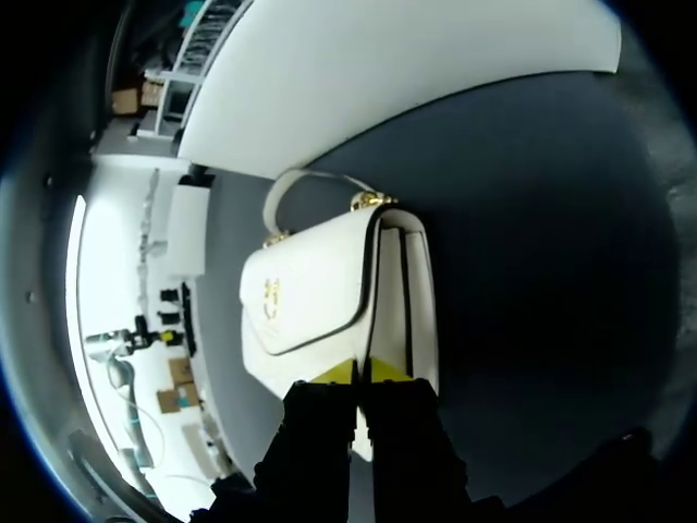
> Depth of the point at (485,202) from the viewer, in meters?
Maybe 0.120 m.
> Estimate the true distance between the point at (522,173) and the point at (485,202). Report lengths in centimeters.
~3.1 cm
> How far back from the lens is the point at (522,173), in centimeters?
Somewhere near 10.2 cm.
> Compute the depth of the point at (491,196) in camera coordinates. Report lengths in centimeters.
Estimated at 11.7 cm.
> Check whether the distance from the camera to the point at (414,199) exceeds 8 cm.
yes
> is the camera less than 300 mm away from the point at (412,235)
yes
